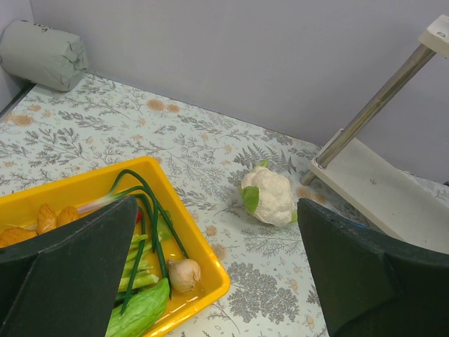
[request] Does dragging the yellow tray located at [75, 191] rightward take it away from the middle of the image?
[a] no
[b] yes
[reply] [a]
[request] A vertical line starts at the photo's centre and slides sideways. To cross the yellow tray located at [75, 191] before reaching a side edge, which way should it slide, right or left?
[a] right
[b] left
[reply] [b]
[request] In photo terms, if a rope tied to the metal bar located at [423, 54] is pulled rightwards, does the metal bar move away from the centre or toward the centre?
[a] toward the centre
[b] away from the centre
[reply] [b]
